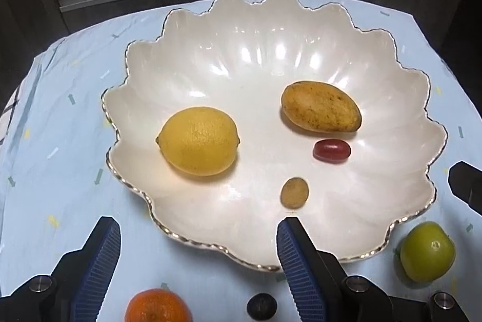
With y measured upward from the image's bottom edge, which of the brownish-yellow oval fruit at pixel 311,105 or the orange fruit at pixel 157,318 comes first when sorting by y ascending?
the orange fruit
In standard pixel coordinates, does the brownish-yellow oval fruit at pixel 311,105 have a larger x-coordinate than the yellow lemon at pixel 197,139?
yes
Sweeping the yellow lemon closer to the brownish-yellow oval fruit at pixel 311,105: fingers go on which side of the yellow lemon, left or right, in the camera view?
left
